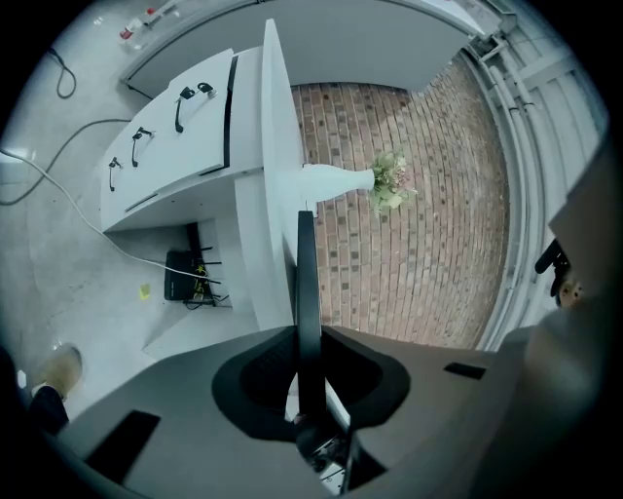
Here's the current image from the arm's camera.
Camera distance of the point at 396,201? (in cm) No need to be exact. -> 35 cm
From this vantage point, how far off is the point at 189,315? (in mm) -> 651 mm
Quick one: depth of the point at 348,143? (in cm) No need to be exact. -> 67 cm
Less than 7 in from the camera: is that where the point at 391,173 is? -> no
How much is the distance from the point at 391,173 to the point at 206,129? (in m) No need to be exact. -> 0.39 m
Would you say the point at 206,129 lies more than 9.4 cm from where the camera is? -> yes
